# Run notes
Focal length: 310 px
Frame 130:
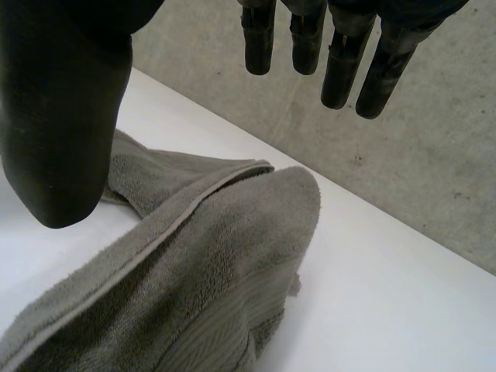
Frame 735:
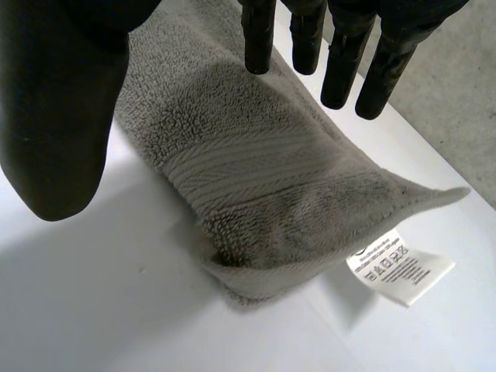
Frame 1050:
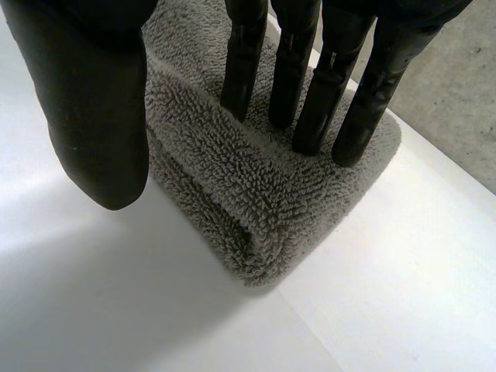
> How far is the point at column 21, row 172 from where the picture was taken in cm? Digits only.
13.1
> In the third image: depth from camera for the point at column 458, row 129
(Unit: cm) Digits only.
53.2
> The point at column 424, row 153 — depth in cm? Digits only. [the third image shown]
47.7
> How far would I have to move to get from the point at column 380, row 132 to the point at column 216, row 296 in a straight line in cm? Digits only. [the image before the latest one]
39.9
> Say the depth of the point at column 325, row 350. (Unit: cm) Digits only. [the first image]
26.7
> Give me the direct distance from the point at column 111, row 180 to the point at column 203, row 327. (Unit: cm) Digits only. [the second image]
8.6
